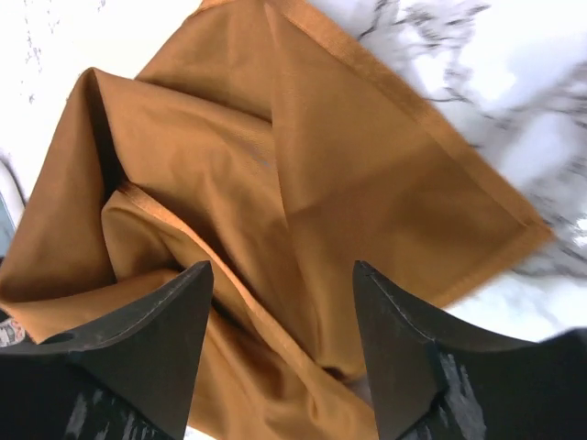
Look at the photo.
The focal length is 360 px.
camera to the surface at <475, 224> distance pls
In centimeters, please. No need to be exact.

15 cm

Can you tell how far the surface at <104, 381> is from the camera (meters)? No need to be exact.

0.06 m

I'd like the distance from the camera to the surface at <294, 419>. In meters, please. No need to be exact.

0.19 m

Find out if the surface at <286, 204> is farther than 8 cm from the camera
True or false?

True

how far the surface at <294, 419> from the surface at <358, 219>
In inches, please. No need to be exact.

5 in

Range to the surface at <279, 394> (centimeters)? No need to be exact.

20 cm

